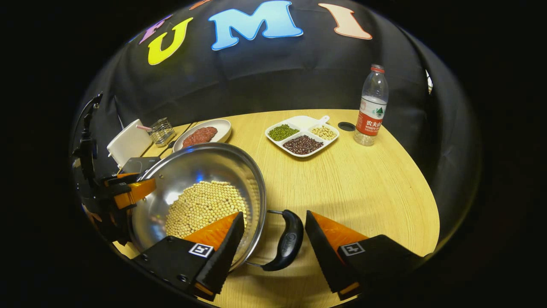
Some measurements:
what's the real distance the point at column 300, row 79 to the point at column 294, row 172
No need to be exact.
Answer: 16 in
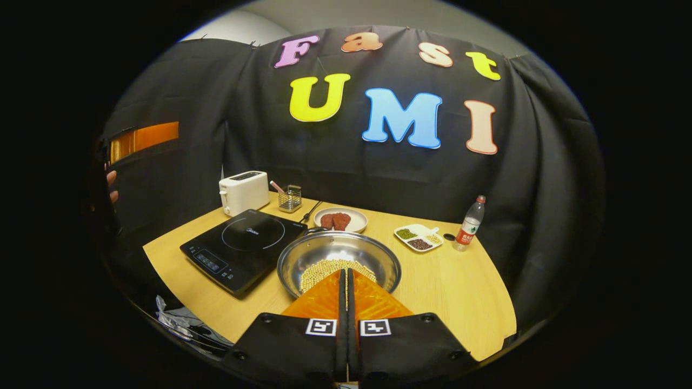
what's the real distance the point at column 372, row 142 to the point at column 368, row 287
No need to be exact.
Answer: 30 in
